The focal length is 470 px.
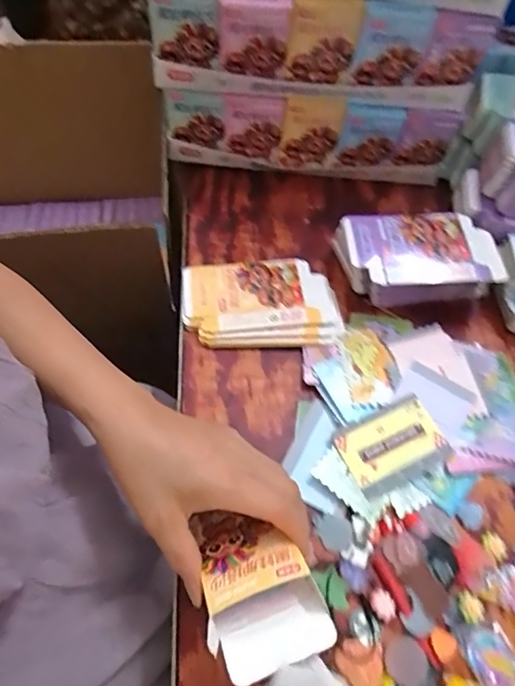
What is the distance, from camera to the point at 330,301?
48.1 centimetres

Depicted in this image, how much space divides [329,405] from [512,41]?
52.2 cm

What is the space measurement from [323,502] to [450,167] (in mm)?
452

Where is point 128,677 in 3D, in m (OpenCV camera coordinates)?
(-0.098, 0.254, 0.356)

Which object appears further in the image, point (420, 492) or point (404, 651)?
point (420, 492)

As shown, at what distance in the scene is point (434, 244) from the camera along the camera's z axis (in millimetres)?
464

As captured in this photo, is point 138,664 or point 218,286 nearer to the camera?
point 138,664

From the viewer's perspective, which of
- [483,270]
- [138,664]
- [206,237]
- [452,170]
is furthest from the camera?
[452,170]

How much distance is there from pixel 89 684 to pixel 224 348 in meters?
0.28

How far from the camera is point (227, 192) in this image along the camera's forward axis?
0.56 meters

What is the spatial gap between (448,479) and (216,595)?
8.69 inches

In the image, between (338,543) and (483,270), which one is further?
(483,270)

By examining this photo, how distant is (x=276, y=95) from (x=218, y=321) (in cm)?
25.0

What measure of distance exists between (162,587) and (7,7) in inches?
37.54

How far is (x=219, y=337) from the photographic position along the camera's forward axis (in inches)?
17.82

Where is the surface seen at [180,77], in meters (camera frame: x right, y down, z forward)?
(-0.079, -0.275, 0.486)

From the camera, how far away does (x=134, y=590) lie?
1.199ft

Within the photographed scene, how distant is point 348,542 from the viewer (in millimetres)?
369

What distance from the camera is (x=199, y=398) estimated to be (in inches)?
16.91

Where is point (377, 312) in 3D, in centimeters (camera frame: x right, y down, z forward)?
(12.3, -3.1, 48.5)

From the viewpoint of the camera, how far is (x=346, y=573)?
13.76 inches

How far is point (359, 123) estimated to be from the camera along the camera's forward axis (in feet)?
1.69

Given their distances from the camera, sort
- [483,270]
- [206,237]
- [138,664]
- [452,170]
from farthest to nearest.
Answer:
1. [452,170]
2. [206,237]
3. [483,270]
4. [138,664]
